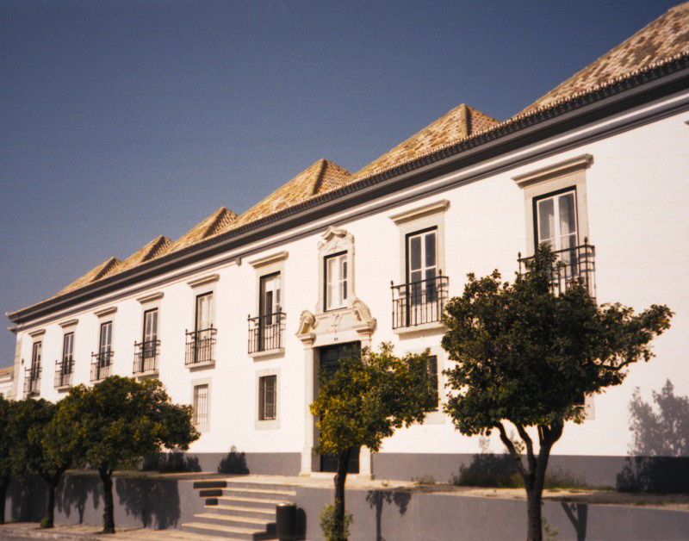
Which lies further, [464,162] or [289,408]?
[289,408]

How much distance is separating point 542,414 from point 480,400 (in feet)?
2.58

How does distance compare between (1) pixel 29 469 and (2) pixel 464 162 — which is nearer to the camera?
(2) pixel 464 162

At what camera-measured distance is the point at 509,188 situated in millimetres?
14906

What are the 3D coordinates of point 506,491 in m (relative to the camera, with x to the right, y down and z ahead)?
(2.73, 3.71, 13.11)

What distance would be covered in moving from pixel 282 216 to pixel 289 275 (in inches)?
59.8

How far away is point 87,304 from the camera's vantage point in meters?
28.4

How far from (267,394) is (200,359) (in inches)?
122

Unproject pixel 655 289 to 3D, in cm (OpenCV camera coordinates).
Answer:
(500, 30, 1254)

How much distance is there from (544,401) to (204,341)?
46.5 feet

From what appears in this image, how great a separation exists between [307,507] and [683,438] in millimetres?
6796

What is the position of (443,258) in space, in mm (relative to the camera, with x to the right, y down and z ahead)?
(2009, -237, 15891)

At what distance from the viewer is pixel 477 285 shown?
10539 mm

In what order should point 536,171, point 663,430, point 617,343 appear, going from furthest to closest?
point 536,171 > point 663,430 > point 617,343

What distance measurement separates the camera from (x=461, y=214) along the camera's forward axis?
15.7 m

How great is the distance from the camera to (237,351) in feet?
69.1

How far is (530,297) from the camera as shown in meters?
9.98

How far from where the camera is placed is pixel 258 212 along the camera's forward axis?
22.6 meters

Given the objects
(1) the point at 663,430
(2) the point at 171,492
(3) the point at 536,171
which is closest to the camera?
(1) the point at 663,430

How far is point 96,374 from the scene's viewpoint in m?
26.8

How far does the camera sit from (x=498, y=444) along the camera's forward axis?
47.2 ft

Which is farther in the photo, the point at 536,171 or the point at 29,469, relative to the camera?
the point at 29,469

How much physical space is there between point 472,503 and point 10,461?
14.1 m
